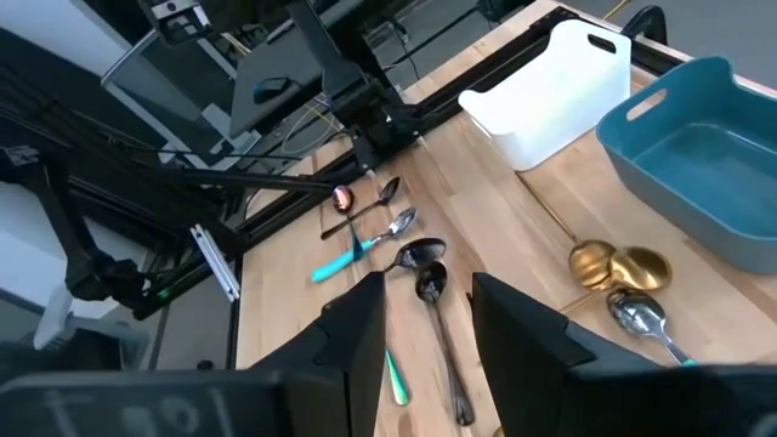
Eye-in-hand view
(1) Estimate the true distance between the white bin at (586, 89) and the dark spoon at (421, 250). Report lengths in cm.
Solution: 28.7 cm
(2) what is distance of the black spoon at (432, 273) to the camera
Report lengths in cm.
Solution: 50.0 cm
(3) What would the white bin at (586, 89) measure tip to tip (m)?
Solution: 0.199 m
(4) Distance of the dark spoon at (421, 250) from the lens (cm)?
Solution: 53.6 cm
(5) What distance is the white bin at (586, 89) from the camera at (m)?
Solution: 0.475 m
